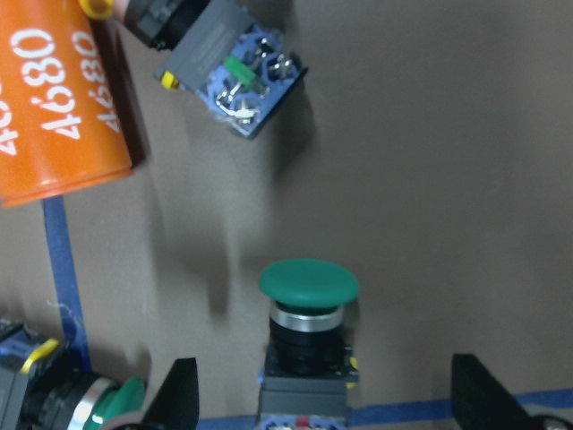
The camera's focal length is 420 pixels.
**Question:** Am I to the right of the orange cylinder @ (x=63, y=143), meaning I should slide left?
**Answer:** yep

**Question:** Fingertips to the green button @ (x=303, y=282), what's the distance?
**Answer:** about 34 mm

